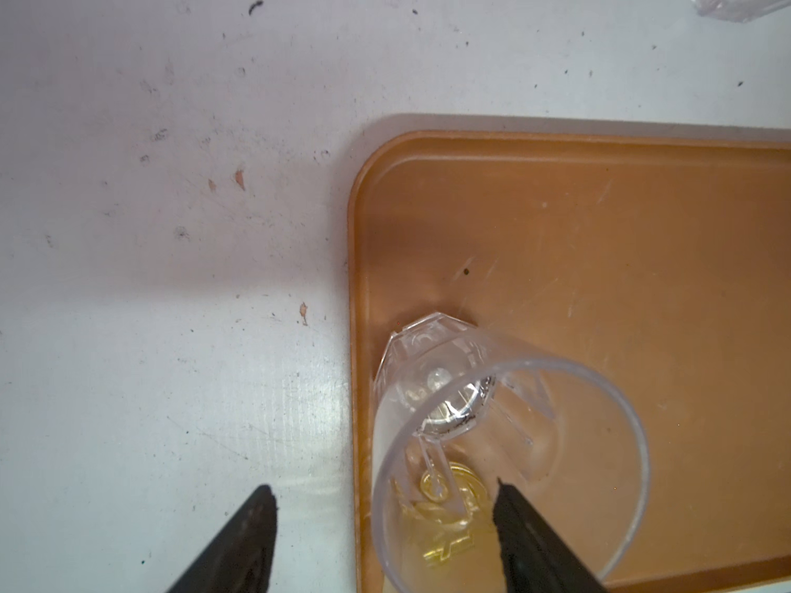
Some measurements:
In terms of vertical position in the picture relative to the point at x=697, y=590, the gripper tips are further up.
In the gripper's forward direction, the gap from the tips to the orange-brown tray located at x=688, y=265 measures 4.9 in.
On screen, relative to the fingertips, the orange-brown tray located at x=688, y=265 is higher.
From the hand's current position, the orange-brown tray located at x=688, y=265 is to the right.
